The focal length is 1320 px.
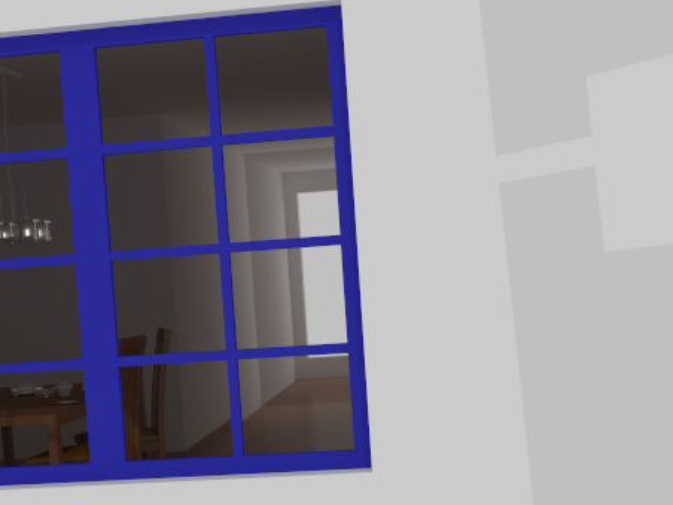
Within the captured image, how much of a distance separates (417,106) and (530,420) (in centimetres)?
100

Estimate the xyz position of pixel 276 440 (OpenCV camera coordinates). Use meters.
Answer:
(-0.48, 1.48, 10.37)

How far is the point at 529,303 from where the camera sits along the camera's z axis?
156 inches

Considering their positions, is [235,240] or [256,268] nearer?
[235,240]

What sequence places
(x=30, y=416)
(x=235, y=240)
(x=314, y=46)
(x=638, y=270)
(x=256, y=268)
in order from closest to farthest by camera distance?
(x=638, y=270), (x=30, y=416), (x=314, y=46), (x=235, y=240), (x=256, y=268)

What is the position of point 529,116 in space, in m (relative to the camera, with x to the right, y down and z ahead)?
(0.57, -0.40, 3.97)

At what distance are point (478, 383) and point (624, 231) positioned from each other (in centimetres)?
62

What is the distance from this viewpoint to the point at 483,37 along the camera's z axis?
398cm

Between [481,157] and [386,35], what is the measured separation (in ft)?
1.52

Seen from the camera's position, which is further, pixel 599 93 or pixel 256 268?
pixel 256 268

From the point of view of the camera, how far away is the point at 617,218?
3945 mm

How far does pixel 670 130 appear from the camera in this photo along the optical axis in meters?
3.93

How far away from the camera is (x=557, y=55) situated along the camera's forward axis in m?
3.97

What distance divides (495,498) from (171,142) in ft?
4.87

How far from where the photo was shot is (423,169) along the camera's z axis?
3996 millimetres

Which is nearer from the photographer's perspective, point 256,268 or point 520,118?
point 520,118

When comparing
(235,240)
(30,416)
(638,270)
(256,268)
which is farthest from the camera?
(256,268)

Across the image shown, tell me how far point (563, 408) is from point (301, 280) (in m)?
12.1

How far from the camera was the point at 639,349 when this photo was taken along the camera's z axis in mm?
3940

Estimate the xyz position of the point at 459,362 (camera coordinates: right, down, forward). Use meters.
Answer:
(0.37, 0.33, 3.99)

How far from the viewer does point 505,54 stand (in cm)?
398

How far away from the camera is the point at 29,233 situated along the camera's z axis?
22.7ft

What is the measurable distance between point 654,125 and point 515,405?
91cm
